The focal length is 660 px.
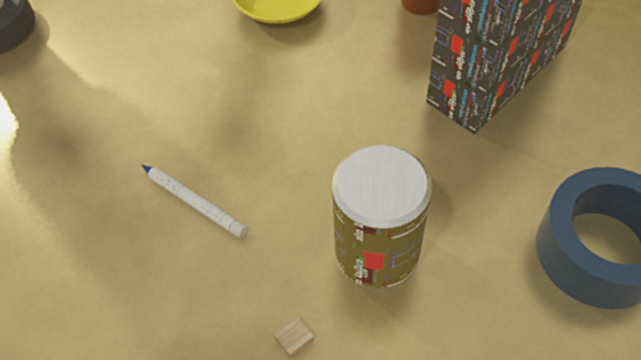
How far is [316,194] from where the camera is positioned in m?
0.615

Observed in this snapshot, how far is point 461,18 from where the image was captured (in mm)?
558

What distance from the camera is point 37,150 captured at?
656 millimetres

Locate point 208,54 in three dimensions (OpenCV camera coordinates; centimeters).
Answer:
(-12.0, -13.5, 72.1)

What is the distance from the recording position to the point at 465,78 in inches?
23.75

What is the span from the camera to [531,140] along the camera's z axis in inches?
25.19

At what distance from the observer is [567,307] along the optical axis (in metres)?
0.542

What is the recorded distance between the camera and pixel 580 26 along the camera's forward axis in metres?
0.724

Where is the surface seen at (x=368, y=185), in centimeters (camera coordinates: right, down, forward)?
(3.5, 0.4, 48.6)

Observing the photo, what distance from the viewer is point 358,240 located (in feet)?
1.624

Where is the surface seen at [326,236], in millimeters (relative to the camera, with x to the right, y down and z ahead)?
(5, 51, 589)

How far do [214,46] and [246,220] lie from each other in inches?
8.84

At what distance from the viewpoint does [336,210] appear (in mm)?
496
